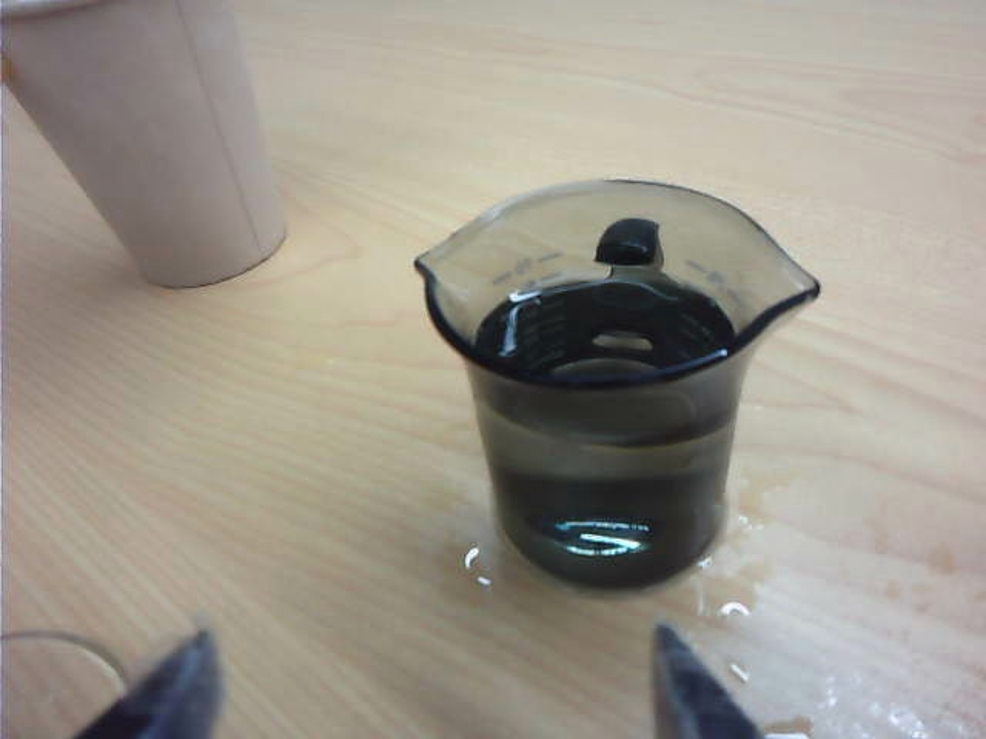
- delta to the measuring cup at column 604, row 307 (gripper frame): 2.8cm to the right, 1.8cm up and 6.6cm forward
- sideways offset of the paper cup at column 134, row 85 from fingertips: 9.3cm to the left
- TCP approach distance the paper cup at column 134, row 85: 13.7cm
